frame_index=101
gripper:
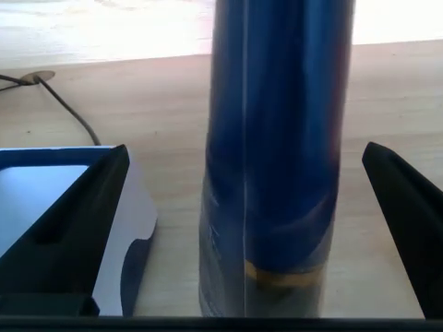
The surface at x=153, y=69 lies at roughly 16 inches from the camera.
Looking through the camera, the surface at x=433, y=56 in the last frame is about 15 inches away.
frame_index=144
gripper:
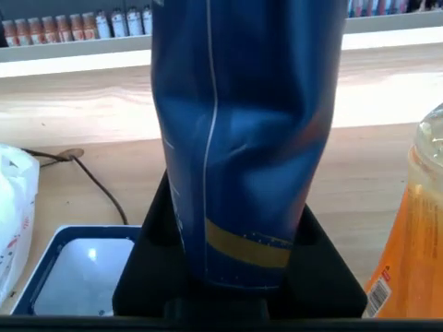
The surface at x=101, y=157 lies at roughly 20 inches from the camera.
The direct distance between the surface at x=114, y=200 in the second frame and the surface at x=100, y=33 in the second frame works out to 59 inches.
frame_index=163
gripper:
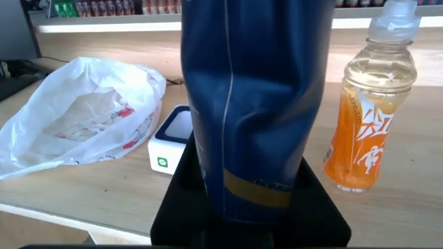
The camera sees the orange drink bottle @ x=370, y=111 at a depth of 10 inches.
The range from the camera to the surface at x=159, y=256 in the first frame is 8 inches.
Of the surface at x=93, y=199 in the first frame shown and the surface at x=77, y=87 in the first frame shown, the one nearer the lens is the surface at x=93, y=199 in the first frame shown.
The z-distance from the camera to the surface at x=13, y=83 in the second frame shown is 19 inches.
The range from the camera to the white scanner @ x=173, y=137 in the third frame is 14 inches.
